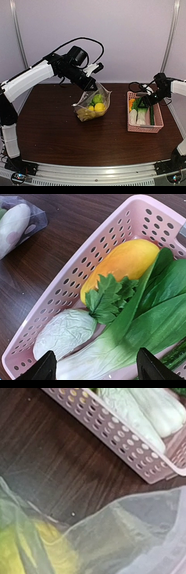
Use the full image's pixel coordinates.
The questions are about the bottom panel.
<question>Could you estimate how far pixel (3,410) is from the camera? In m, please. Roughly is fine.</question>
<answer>I'd estimate 0.37 m.</answer>
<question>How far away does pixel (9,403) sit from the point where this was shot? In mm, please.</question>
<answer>Its depth is about 377 mm.</answer>
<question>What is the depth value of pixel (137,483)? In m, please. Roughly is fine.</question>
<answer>Maybe 0.40 m.</answer>
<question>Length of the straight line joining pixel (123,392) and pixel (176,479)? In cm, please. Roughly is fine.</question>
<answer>My estimate is 15 cm.</answer>
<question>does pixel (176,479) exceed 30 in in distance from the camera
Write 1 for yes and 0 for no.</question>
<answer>0</answer>
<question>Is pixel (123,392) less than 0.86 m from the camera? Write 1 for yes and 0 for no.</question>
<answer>1</answer>
